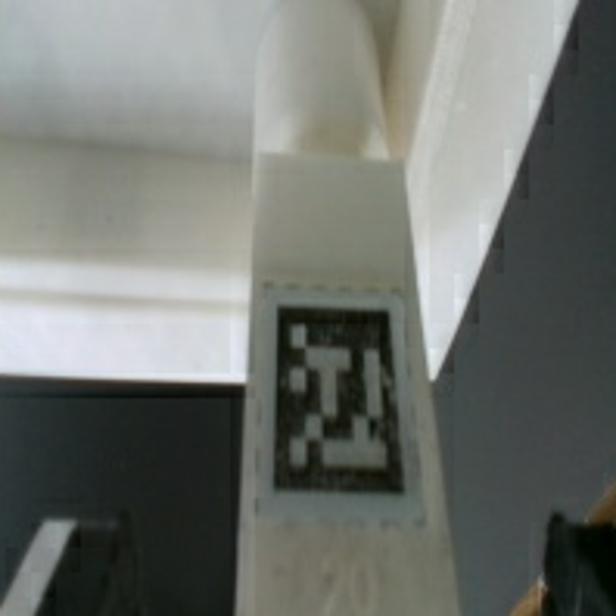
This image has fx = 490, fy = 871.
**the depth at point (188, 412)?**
Roughly 8.5 in.

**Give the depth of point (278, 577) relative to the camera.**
Roughly 2.8 in.

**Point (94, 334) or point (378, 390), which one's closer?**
Point (378, 390).

